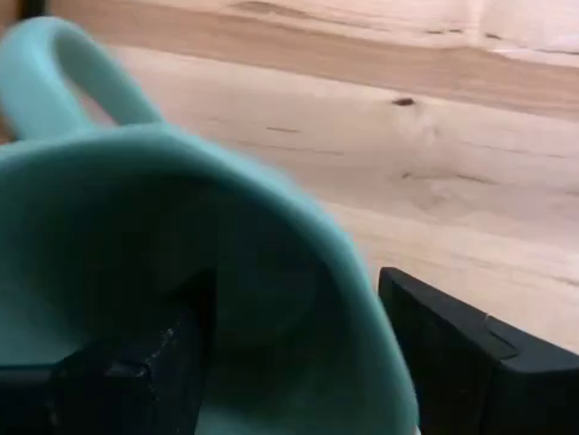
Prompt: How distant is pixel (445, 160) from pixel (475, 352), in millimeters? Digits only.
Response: 89

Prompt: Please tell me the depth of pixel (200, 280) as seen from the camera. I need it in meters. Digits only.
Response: 0.094

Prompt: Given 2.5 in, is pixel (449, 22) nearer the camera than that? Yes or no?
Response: No

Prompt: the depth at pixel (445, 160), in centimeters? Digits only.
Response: 14.2

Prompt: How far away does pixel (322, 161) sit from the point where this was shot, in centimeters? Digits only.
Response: 14.5

